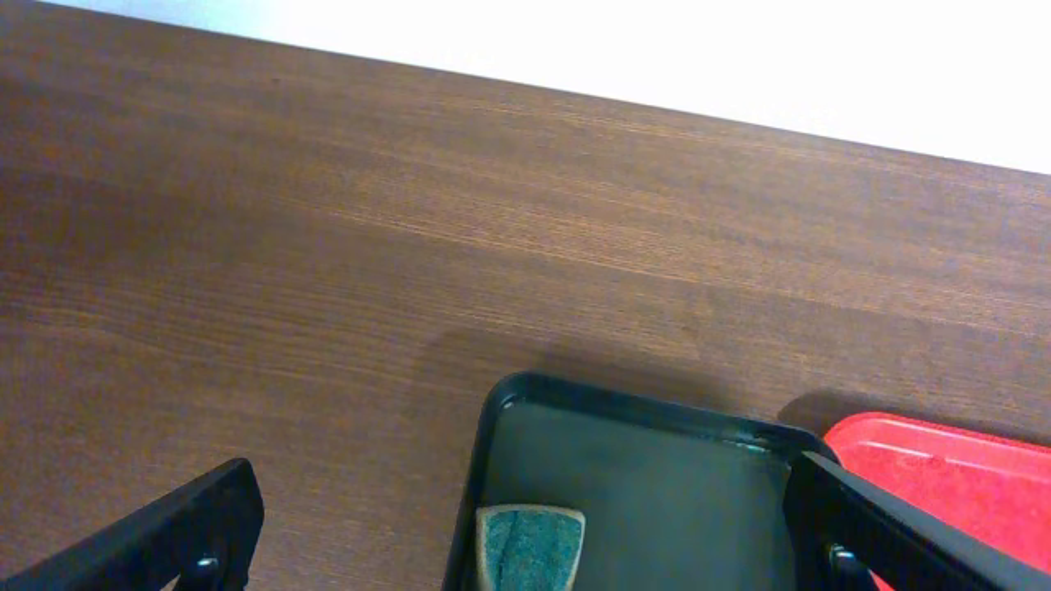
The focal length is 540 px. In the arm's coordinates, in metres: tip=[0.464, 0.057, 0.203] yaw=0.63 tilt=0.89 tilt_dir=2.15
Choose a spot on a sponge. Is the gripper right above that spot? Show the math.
Sponge: at (529, 547)
Where the gripper would land: (500, 523)
Error right in the picture ≈ 0.015 m
Error up in the picture ≈ -0.011 m
Picture right, in the arm's axes = (cos(yaw), sin(yaw)) = (cos(0.63), sin(0.63)) = (0.808, 0.589)
Picture up, in the arm's axes = (-sin(yaw), cos(yaw)) = (-0.589, 0.808)
Move = error right × picture right + error up × picture up = 0.015 × (0.808, 0.589) + (-0.011) × (-0.589, 0.808) = (0.019, 0.000) m
Goal = tip + move = (0.464, 0.057) + (0.019, 0.000) = (0.483, 0.057) m
Distance to move = √(0.019² + 0.000²) = 0.019 m
Lined up (within 0.02 m)? 0.019 < 0.02, so yes
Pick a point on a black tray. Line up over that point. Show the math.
Black tray: at (657, 494)
Where the gripper would land: (500, 523)
Error right in the picture ≈ 0.087 m
Error up in the picture ≈ 0.016 m
Picture right, in the arm's axes = (cos(yaw), sin(yaw)) = (cos(0.63), sin(0.63)) = (0.808, 0.589)
Picture up, in the arm's axes = (-sin(yaw), cos(yaw)) = (-0.589, 0.808)
Move = error right × picture right + error up × picture up = 0.087 × (0.808, 0.589) + 0.016 × (-0.589, 0.808) = (0.061, 0.064) m
Goal = tip + move = (0.464, 0.057) + (0.061, 0.064) = (0.525, 0.121) m
Distance to move = √(0.061² + 0.064²) = 0.088 m
Already lined up (within 0.02 m)? 0.088 ≥ 0.02, so no
